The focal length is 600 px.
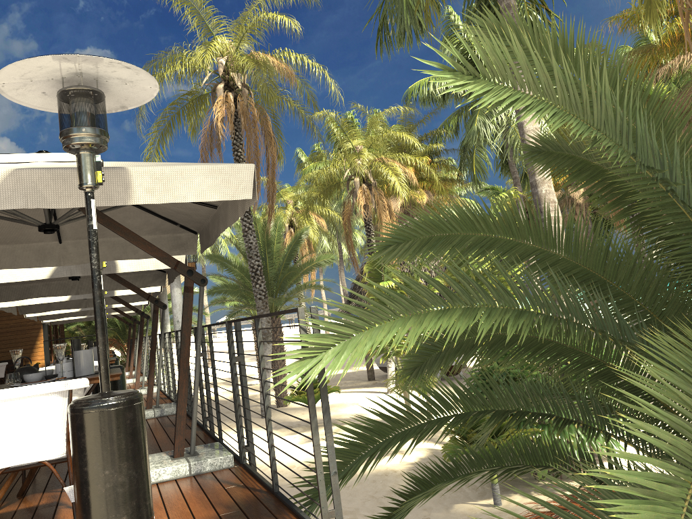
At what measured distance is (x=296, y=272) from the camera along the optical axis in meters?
17.8

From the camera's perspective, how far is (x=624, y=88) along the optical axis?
323cm

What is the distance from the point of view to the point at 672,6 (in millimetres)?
14625

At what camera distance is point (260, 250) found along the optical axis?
19.4 meters

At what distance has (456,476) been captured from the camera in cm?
363

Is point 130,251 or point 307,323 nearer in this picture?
point 130,251

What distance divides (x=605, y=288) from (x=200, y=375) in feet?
12.6

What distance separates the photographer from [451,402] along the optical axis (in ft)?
10.5

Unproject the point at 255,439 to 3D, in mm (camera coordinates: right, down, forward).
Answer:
(-2172, 4577, 14318)

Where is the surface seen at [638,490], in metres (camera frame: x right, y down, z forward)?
(0.61, 0.51, 1.25)

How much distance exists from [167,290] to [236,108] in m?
12.2

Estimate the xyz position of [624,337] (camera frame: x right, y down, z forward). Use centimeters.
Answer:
(128, 41, 277)

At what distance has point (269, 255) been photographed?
19.3 meters

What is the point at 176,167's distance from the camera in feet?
11.0

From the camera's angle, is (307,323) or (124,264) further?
(307,323)

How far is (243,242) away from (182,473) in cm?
1602

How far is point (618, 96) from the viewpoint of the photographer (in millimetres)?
2465

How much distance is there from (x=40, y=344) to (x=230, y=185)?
17344 mm

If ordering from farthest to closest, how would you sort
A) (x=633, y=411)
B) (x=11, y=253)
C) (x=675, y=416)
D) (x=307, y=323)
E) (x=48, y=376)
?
1. (x=307, y=323)
2. (x=11, y=253)
3. (x=48, y=376)
4. (x=633, y=411)
5. (x=675, y=416)

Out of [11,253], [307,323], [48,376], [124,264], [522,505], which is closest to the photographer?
[522,505]

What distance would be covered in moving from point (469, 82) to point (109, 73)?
1.65m

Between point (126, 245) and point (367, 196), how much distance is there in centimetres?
1464
